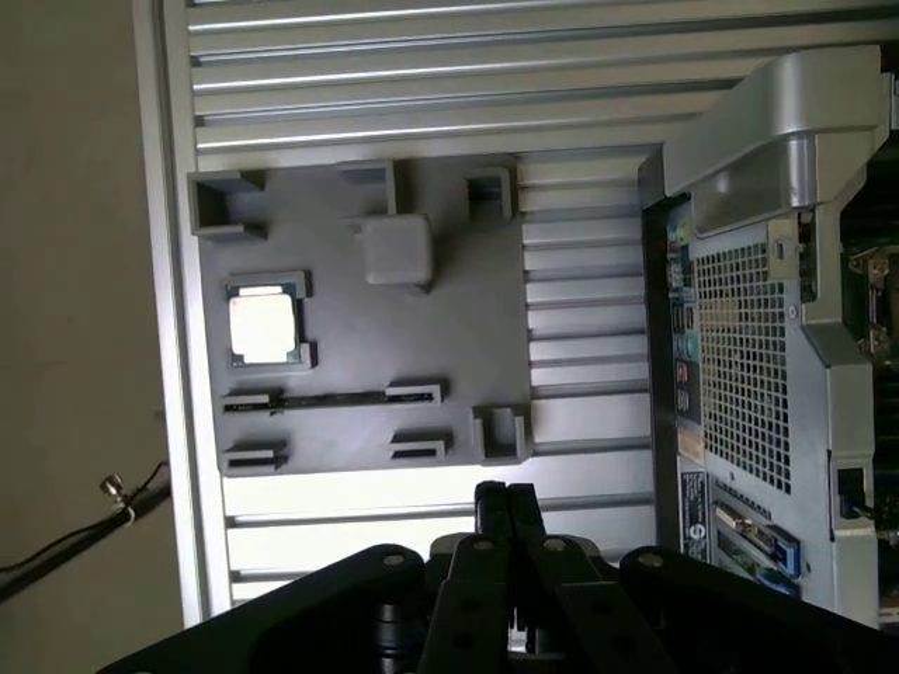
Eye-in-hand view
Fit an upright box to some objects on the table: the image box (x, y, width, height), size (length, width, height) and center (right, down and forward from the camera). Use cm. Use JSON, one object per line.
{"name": "silver computer case", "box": [641, 46, 252, 579], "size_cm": [21.9, 4.4, 16.6], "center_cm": [14.5, 0.3, 28.7]}

